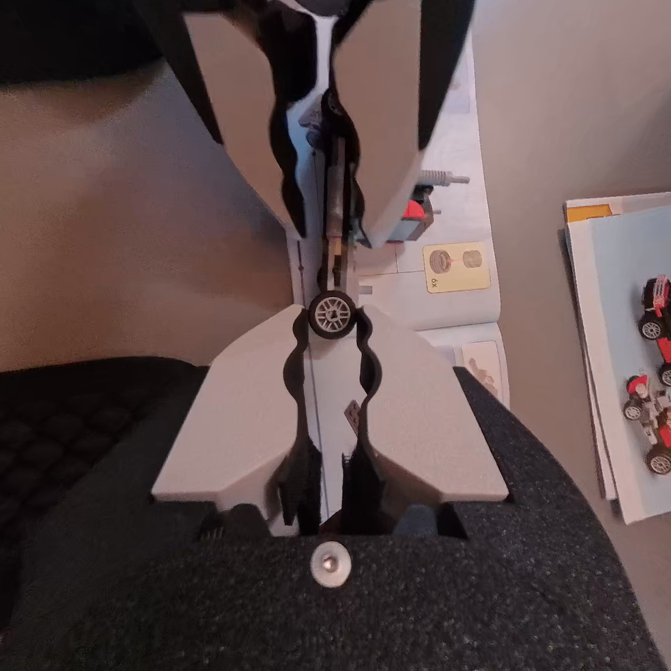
For this image, determine the depth of the loose grey-rimmed wheel at (329,316). Answer: Roughly 14.2 cm.
Depth of the chassis at (338,198) from the viewer? Answer: Roughly 16.2 cm.
how far away is the closed booklet at (653,342) from the camera in this shot Answer: Roughly 22.5 cm.
Estimate the camera's range to pixel (400,554). Answer: Roughly 5.2 cm.
Tell me the distance between the loose grey-rimmed wheel at (329,316) and pixel (596,184). Answer: Roughly 21.5 cm.
How far does the camera sit from pixel (370,452)? Answer: Roughly 7.2 cm.
what is distance of pixel (596,184) to the camera Answer: Roughly 22.2 cm.
